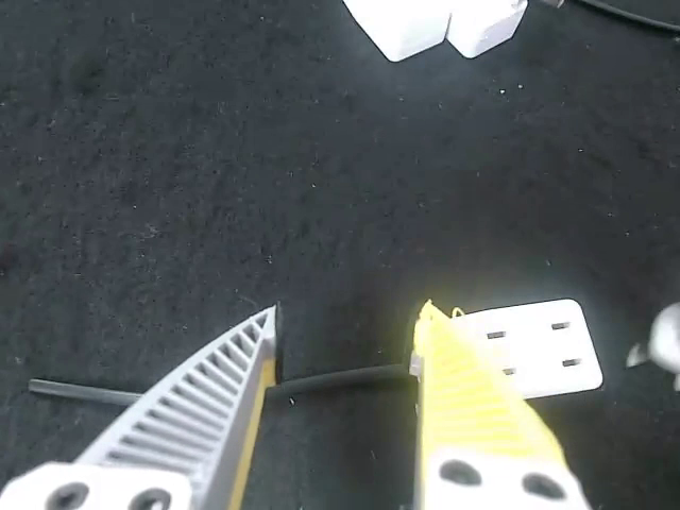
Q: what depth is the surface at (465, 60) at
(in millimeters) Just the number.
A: 220
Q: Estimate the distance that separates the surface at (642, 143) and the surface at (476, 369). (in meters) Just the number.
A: 0.165
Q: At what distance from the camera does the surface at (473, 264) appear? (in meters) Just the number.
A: 0.184
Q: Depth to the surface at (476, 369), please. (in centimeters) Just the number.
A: 9.7
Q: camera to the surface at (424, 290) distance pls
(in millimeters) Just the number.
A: 179
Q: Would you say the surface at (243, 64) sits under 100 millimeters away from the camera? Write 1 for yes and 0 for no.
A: 0
